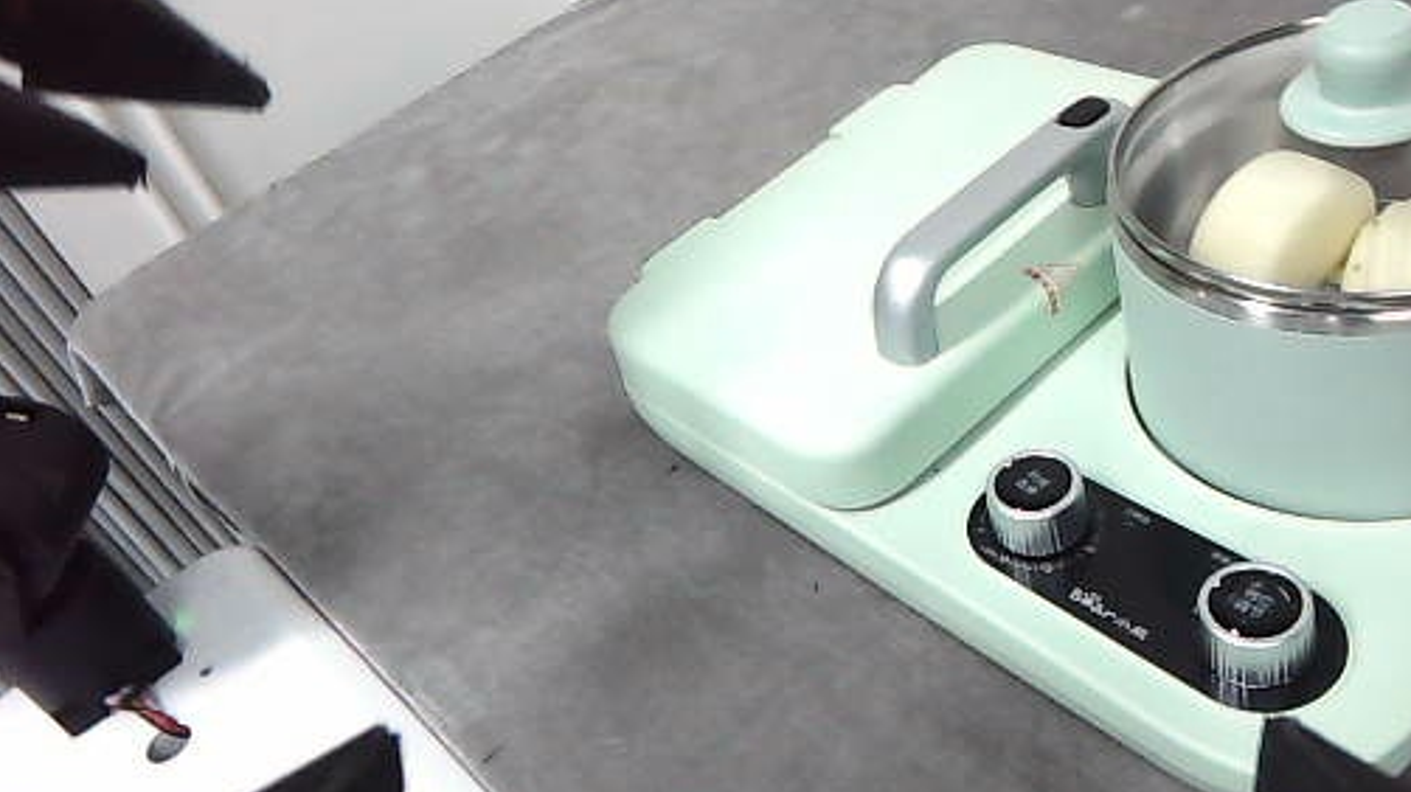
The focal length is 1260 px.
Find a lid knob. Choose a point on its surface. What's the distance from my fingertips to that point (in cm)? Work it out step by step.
Where the fingertips would meet: pixel (839, 763), depth ≈ 12.3 cm
Lid knob: pixel (1373, 85), depth ≈ 36.7 cm
Forward = object depth - fingertip depth = 36.7 - 12.3 = 24.4 cm
Right of the fingertips ≈ 15.5 cm
Down from the fingertips ≈ -13.8 cm
Distance = sqrt(forward^2 + right^2 + down^2) = sqrt(24.4^2 + 15.5^2 + (-13.8)^2) = 32.0 cm
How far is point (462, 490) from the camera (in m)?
0.611
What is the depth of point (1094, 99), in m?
0.485
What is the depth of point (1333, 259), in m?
0.416
